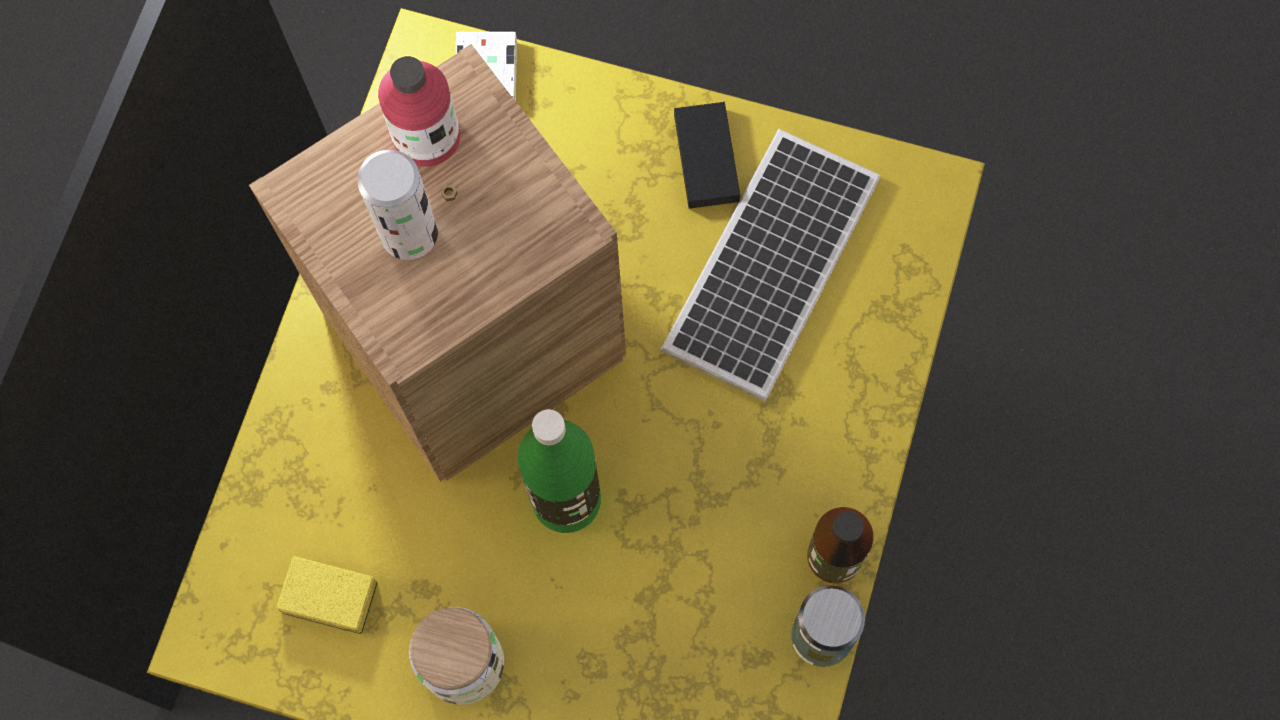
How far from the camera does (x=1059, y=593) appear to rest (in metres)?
2.67

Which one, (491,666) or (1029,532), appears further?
(1029,532)

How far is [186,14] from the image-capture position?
6.511ft

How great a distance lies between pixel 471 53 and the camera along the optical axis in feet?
5.50

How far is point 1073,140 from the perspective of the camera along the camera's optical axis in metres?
2.89

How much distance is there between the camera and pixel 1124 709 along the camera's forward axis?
261.3 cm

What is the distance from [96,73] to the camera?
9.711ft

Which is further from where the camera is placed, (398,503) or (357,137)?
(398,503)

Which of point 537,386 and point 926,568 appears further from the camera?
point 926,568

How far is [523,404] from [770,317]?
0.30 meters

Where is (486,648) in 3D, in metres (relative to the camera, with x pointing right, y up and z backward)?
(-0.153, -0.288, -1.754)

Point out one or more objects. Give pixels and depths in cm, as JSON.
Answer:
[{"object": "can", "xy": [827, 625], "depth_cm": 175.0}, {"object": "jar", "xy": [456, 655], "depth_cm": 175.2}]

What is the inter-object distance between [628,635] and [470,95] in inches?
23.67

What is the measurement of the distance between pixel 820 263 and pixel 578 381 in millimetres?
306

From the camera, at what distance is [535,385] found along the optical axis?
1.84 m

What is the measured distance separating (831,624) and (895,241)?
0.48m

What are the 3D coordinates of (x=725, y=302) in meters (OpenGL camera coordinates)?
(0.096, 0.064, -1.966)

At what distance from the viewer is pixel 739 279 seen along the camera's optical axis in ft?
6.48
